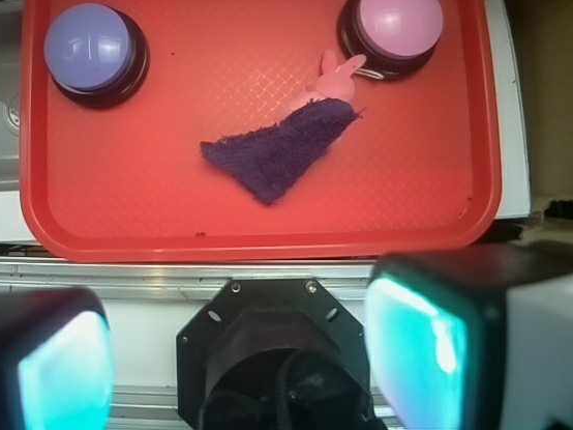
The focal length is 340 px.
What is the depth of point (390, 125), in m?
0.302
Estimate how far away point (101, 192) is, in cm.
29.4
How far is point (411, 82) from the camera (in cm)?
30.4
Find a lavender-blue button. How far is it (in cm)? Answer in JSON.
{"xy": [88, 45], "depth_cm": 26.5}
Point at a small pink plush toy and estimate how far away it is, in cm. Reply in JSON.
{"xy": [336, 76], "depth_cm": 29.0}
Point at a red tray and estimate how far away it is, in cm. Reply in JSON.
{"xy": [238, 212], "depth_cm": 29.6}
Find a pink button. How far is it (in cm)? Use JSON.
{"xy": [400, 18], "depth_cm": 27.3}
